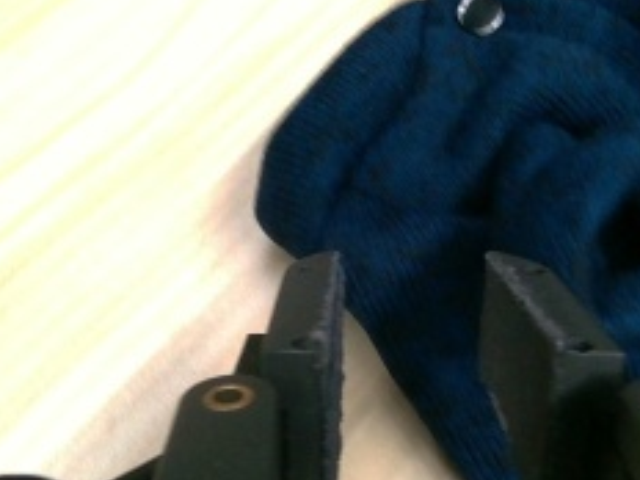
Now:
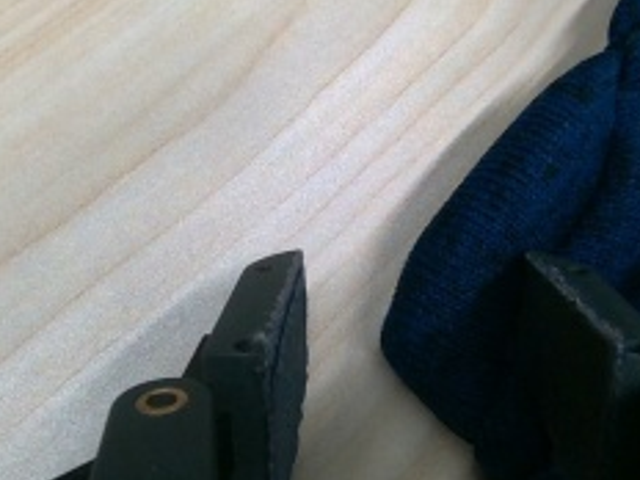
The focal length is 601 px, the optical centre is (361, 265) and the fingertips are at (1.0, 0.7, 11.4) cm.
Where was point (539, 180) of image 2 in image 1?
[353, 84]
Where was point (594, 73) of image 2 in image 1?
[402, 13]
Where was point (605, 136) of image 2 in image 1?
[409, 56]
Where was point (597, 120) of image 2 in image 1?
[400, 43]
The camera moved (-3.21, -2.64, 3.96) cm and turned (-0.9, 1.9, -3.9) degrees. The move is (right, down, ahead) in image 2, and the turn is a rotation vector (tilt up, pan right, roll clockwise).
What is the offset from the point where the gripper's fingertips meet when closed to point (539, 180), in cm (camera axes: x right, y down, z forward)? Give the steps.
Match in image 1: (353, 84)
Lens distortion: small
With the camera's turn undone = (353, 84) rotated by (0.9, -1.9, 3.9) degrees = (346, 73)
Parallax in x = 346 - 539 = -193 px
Pixels from centre = 346 - 361 = -15 px
Depth = (focal length · move right - pixels from centre · move ahead) / parallax = (601 · (-3.21) - (-15) · 3.96) / (-193) = (-1929.21 - (-59.4)) / (-193) = -1869.81 / (-193) = 9.7 cm
Right of the camera = (x - centre x) · depth / focal length = (539 - 361) · 9.7 / 601 = 2.9 cm
Down from the camera = (y - centre y) · depth / focal length = (180 - 265) · 9.7 / 601 = -1.4 cm
From the fingertips = (right, down, depth) - fingertips = (2.9, -1.4, 9.7) - (1.0, 0.7, 11.4) = (1.9, -2.1, -1.7) cm
Between the fingers? no
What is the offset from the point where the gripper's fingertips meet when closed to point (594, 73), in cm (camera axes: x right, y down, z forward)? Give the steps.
Match in image 1: (402, 13)
Lens distortion: small
With the camera's turn undone = (402, 13) rotated by (0.9, -1.9, 3.9) degrees = (400, 5)
Parallax in x = 400 - 594 = -194 px
Pixels from centre = 400 - 361 = 39 px
Depth = (focal length · move right - pixels from centre · move ahead) / parallax = (601 · (-3.21) - 39 · 3.96) / (-194) = (-1929.21 - 154.44) / (-194) = -2083.65 / (-194) = 10.7 cm
Right of the camera = (x - centre x) · depth / focal length = (594 - 361) · 10.7 / 601 = 4.1 cm
Down from the camera = (y - centre y) · depth / focal length = (73 - 265) · 10.7 / 601 = -3.4 cm
From the fingertips = (right, down, depth) - fingertips = (4.1, -3.4, 10.7) - (1.0, 0.7, 11.4) = (3.1, -4.1, -0.7) cm
Between the fingers? no
